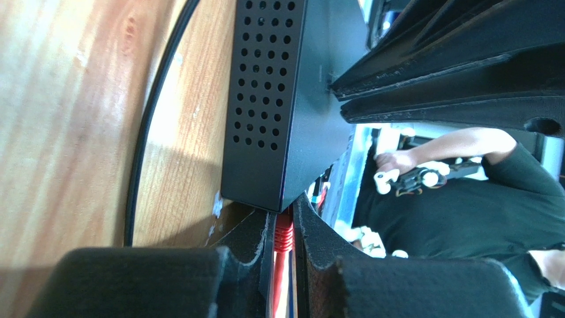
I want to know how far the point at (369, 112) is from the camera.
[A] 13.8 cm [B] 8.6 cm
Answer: [A]
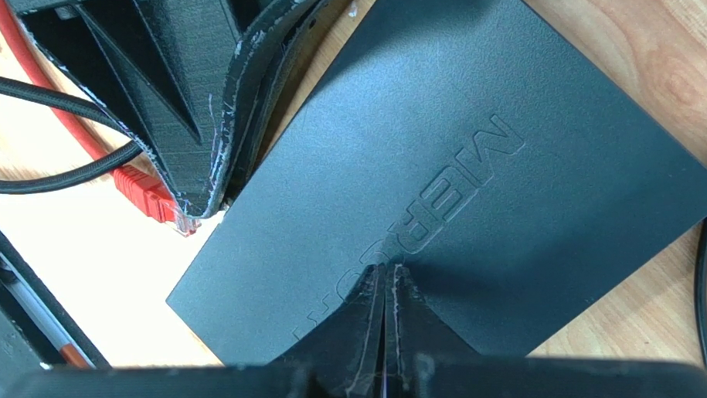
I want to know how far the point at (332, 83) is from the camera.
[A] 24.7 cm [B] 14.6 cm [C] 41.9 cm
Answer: [B]
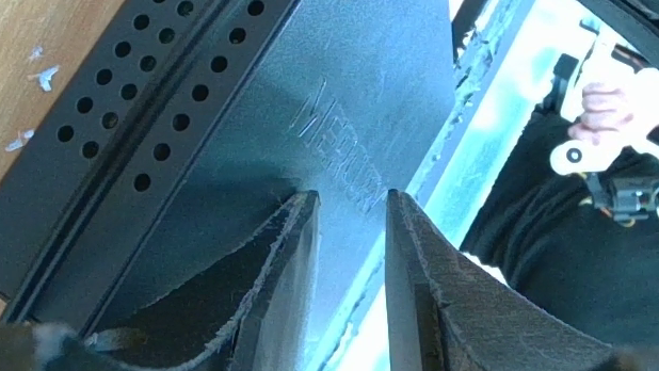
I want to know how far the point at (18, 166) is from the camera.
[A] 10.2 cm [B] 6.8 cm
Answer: [A]
